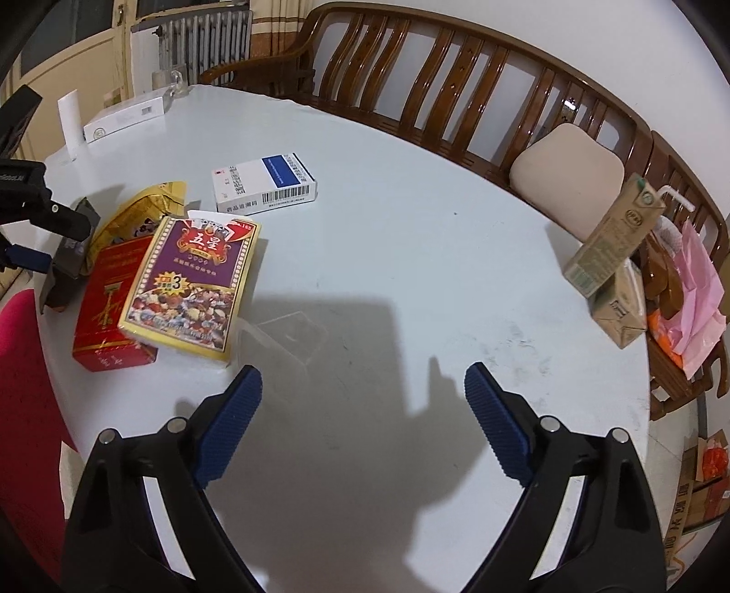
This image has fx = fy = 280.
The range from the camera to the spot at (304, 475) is 110 mm.
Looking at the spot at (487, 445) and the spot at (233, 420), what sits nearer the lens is the spot at (233, 420).
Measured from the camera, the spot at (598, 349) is 186 mm away.
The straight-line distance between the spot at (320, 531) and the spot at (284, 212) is 220 mm.
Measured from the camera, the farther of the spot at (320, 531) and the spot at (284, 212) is the spot at (284, 212).
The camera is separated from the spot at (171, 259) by 119 mm.
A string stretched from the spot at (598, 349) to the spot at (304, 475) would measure 255 mm.
